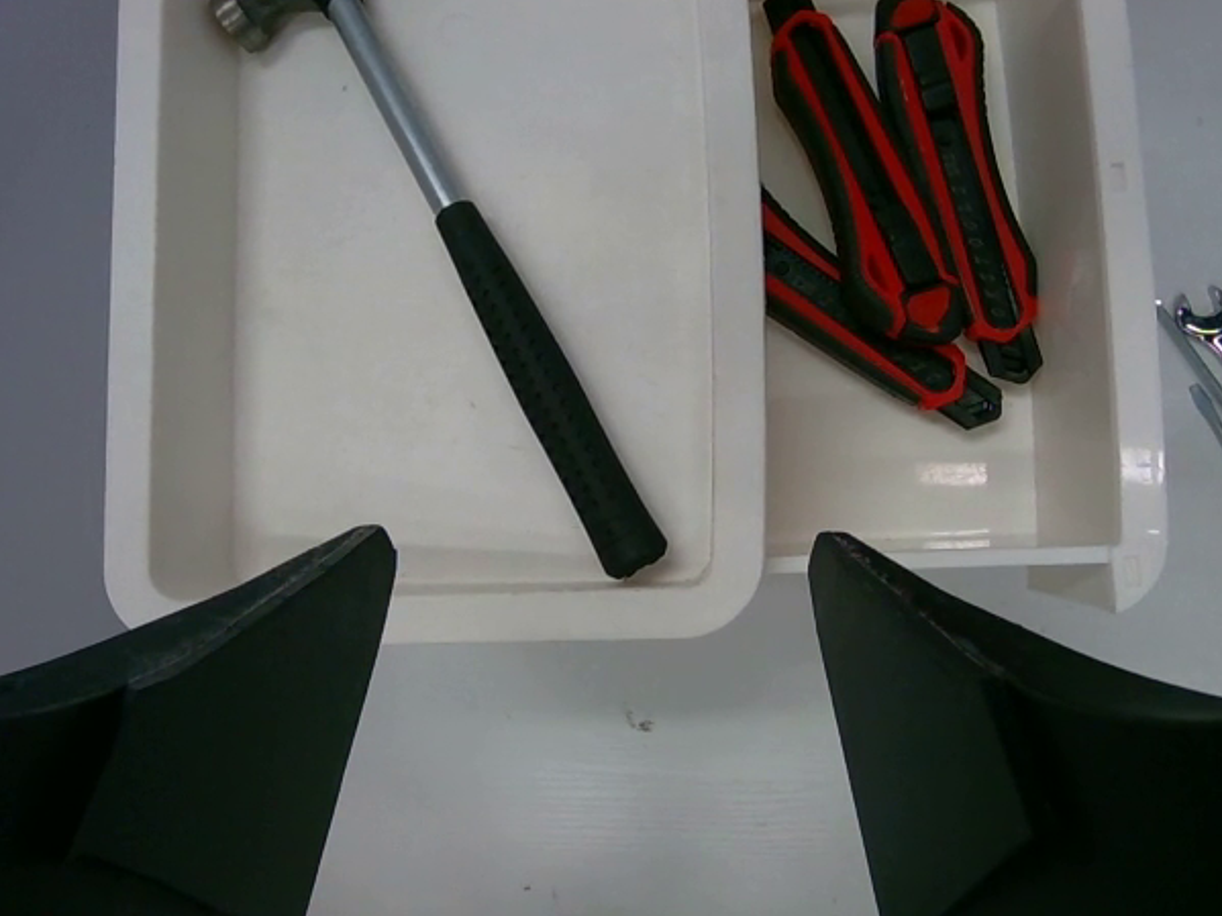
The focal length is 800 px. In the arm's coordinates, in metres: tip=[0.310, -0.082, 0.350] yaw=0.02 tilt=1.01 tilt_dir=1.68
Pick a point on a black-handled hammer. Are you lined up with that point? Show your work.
Black-handled hammer: pixel (517, 343)
Where the gripper would land if lowered vertically: (651, 547)
Offset right in the image ≈ -0.041 m
Offset up in the image ≈ 0.062 m
Image right, in the arm's axes = (cos(yaw), sin(yaw)) = (cos(0.02), sin(0.02)) = (1.000, 0.020)
Image up, in the arm's axes = (-sin(yaw), cos(yaw)) = (-0.020, 1.000)
Move = offset right * image right + offset up * image up = -0.041 * (1.000, 0.020) + 0.062 * (-0.020, 1.000) = (-0.042, 0.061) m
Target = tip + move = (0.310, -0.082) + (-0.042, 0.061) = (0.268, -0.021) m
Length of the move = sqrt((-0.042)^2 + 0.061^2) = 0.074 m
Lined up (within 0.02 m)? 0.074 >= 0.02, so no
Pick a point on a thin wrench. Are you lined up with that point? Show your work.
Thin wrench: pixel (1218, 343)
Where the gripper would land if lowered vertically: (651, 547)
Offset right in the image ≈ 0.288 m
Offset up in the image ≈ 0.112 m
Image right, in the arm's axes = (cos(yaw), sin(yaw)) = (cos(0.02), sin(0.02)) = (1.000, 0.020)
Image up, in the arm's axes = (-sin(yaw), cos(yaw)) = (-0.020, 1.000)
Move = offset right * image right + offset up * image up = 0.288 * (1.000, 0.020) + 0.112 * (-0.020, 1.000) = (0.286, 0.118) m
Target = tip + move = (0.310, -0.082) + (0.286, 0.118) = (0.596, 0.036) m
Length of the move = sqrt(0.286^2 + 0.118^2) = 0.309 m
Lined up (within 0.02 m)? 0.309 >= 0.02, so no
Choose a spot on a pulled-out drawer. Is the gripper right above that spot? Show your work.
Pulled-out drawer: pixel (1127, 362)
Where the gripper would land if lowered vertically: (651, 547)
Offset right in the image ≈ 0.145 m
Offset up in the image ≈ 0.057 m
Image right, in the arm's axes = (cos(yaw), sin(yaw)) = (cos(0.02), sin(0.02)) = (1.000, 0.020)
Image up, in the arm's axes = (-sin(yaw), cos(yaw)) = (-0.020, 1.000)
Move = offset right * image right + offset up * image up = 0.145 * (1.000, 0.020) + 0.057 * (-0.020, 1.000) = (0.144, 0.060) m
Target = tip + move = (0.310, -0.082) + (0.144, 0.060) = (0.454, -0.022) m
Length of the move = sqrt(0.144^2 + 0.060^2) = 0.156 m
Lined up (within 0.02 m)? 0.156 >= 0.02, so no
